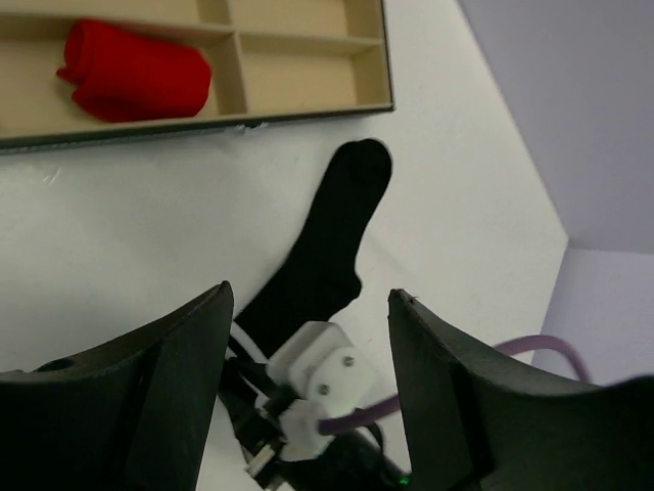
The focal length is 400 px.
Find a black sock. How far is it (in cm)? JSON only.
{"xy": [317, 283], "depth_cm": 41.2}
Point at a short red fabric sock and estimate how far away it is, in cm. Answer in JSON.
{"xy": [130, 77], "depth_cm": 23.7}
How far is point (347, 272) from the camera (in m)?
0.439
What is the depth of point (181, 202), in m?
0.315
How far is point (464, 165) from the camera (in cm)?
58.0
